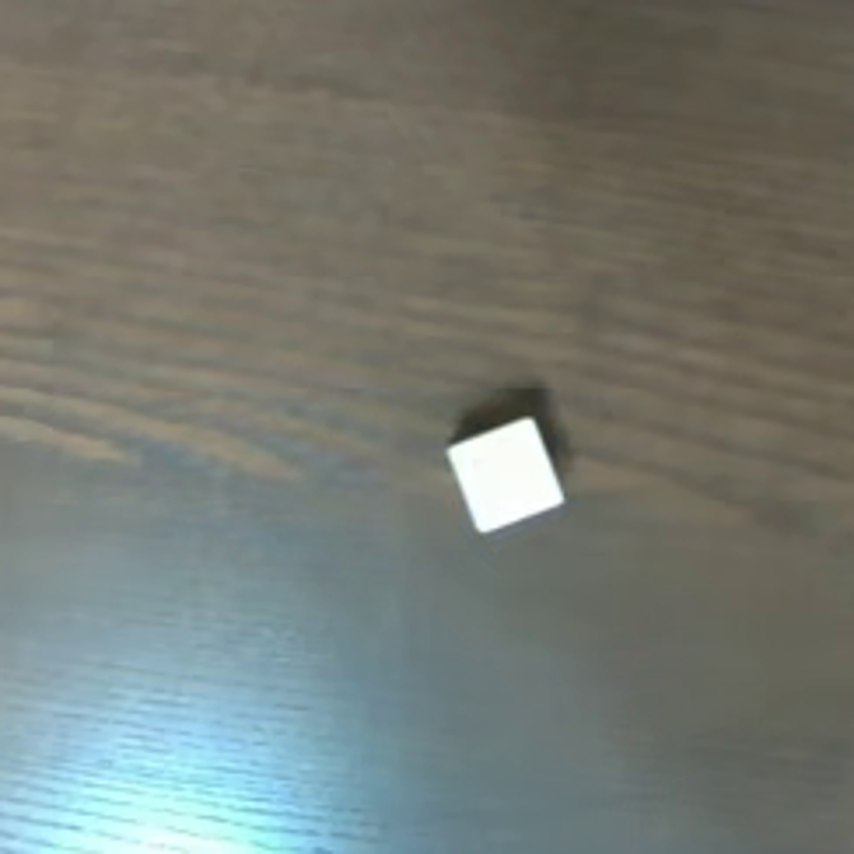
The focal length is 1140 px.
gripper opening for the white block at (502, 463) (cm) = 3
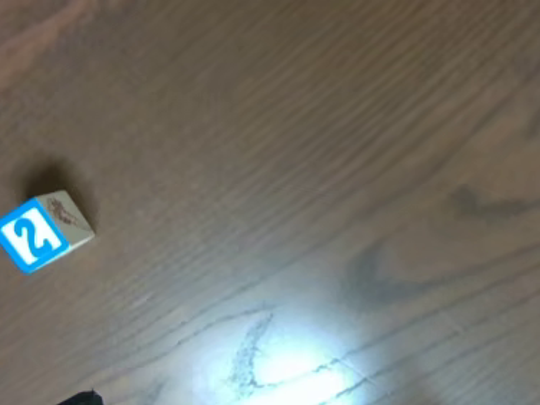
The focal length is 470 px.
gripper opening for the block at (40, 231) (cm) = 4
